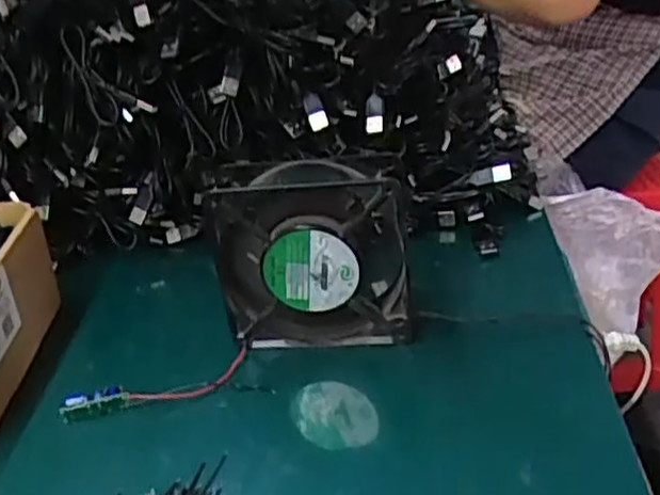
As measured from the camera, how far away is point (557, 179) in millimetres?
1071

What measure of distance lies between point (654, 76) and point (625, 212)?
1.000 feet

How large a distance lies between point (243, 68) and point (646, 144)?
77.9 cm

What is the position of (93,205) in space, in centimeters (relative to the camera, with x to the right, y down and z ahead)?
(-19.5, -3.5, 60.9)

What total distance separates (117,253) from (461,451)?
1.100 feet

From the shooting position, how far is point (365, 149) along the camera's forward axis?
584 mm

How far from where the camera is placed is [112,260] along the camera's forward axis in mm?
602

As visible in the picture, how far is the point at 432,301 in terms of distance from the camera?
20.04 inches

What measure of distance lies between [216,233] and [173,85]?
16.2cm

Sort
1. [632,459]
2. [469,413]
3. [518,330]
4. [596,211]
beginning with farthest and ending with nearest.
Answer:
[596,211] > [518,330] > [469,413] > [632,459]

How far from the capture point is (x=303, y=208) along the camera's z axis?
17.69 inches

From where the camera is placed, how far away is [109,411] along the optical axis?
459 millimetres

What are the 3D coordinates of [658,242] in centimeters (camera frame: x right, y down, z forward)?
(40.0, -0.6, 91.6)

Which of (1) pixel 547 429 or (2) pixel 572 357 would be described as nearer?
(1) pixel 547 429

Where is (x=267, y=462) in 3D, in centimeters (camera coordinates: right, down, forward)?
(-3.5, 11.9, 41.3)

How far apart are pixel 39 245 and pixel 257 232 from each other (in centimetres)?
19.1

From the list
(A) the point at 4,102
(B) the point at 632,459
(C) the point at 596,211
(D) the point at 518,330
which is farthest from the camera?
(C) the point at 596,211

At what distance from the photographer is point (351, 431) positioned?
52.6cm

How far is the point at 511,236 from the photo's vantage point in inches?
22.91

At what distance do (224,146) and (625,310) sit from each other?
0.612m

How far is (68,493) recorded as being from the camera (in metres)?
0.410

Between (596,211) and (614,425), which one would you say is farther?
(596,211)

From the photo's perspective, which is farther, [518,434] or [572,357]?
[572,357]
